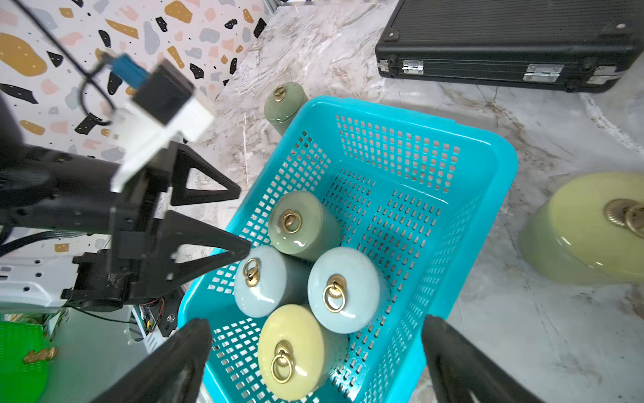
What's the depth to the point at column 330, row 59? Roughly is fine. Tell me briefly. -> The point at column 330, row 59 lies at roughly 20 in from the camera.
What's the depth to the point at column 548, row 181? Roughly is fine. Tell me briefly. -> The point at column 548, row 181 lies at roughly 11 in from the camera.
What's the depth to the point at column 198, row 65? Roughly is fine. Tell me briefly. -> The point at column 198, row 65 lies at roughly 26 in from the camera.
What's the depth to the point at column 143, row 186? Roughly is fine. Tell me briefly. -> The point at column 143, row 186 lies at roughly 7 in from the camera.
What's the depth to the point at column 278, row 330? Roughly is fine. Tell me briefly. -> The point at column 278, row 330 lies at roughly 9 in from the camera.
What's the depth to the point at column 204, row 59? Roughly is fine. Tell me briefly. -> The point at column 204, row 59 lies at roughly 26 in from the camera.
